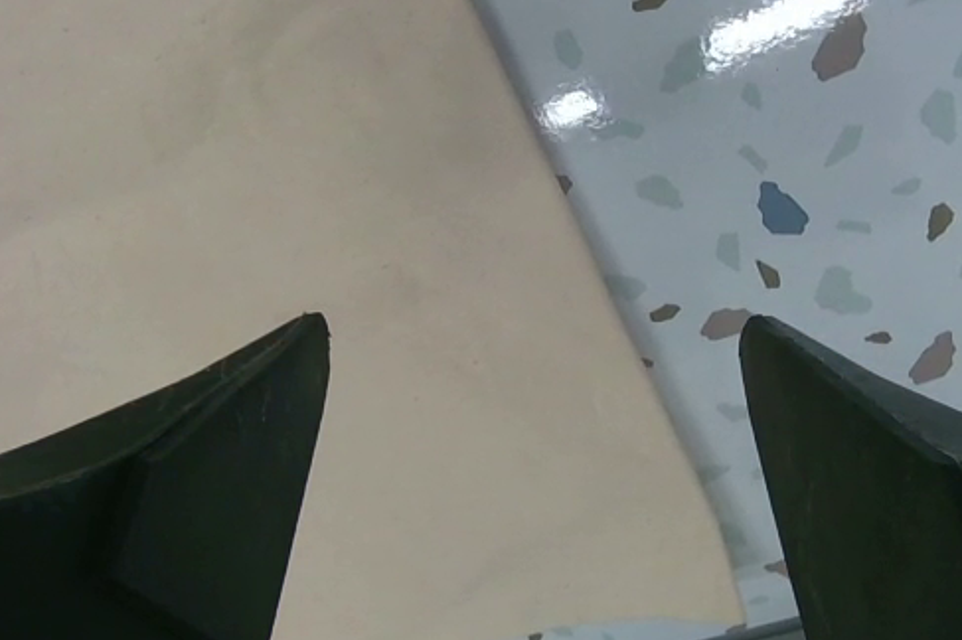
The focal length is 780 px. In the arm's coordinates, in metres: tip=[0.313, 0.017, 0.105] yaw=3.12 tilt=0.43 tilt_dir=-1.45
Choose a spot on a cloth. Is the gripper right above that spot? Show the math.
Cloth: at (206, 109)
Going straight down, the gripper lands at: (557, 160)
Error right in the image ≈ -0.105 m
Error up in the image ≈ 0.016 m
Image right, in the arm's axes = (cos(yaw), sin(yaw)) = (cos(3.12), sin(3.12)) = (-1.000, 0.022)
Image up, in the arm's axes = (-sin(yaw), cos(yaw)) = (-0.022, -1.000)
Move = error right * image right + error up * image up = -0.105 * (-1.000, 0.022) + 0.016 * (-0.022, -1.000) = (0.105, -0.018) m
New position = tip + move = (0.313, 0.017) + (0.105, -0.018) = (0.418, -0.001) m
Length of the move = sqrt(0.105^2 + (-0.018)^2) = 0.107 m
Lined up (within 0.02 m)? 0.107 >= 0.02, so no
